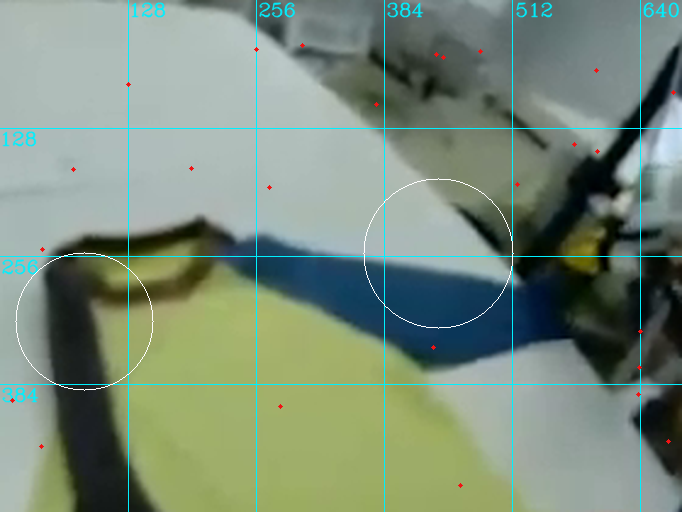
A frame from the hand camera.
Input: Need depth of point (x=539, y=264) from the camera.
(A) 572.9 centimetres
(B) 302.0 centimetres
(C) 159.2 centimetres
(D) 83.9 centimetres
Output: D
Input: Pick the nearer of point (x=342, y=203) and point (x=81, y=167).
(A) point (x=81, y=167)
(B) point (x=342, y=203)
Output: A
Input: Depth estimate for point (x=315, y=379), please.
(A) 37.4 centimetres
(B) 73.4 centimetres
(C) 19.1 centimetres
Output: A
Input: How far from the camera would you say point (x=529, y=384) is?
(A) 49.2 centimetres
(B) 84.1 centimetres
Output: A
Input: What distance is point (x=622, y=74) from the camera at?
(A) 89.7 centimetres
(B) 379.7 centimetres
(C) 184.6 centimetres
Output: B
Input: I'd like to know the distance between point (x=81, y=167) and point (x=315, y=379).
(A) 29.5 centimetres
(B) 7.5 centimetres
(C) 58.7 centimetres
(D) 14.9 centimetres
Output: A
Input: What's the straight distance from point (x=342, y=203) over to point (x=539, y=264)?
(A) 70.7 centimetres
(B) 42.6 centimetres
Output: B
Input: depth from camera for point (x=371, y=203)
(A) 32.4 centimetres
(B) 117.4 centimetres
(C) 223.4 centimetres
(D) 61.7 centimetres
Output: D
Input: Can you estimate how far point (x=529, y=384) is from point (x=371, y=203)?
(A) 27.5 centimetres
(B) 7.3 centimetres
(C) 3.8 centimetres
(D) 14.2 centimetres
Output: A
